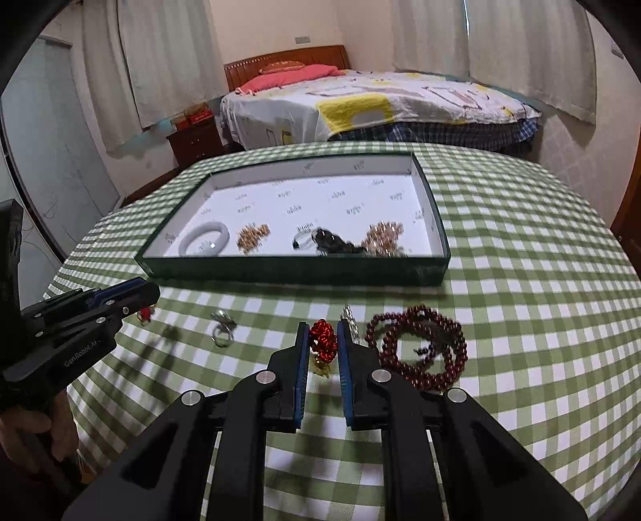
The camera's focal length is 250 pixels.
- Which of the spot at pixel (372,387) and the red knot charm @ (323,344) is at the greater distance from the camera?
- The red knot charm @ (323,344)
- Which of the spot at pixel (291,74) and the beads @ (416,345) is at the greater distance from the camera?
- The spot at pixel (291,74)
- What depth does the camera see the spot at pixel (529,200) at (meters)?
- 0.254 meters
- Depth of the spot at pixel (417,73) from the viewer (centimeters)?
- 138.3 centimeters
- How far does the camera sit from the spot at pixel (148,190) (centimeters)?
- 197.6 centimeters
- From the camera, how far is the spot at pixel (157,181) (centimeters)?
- 202.5 centimeters
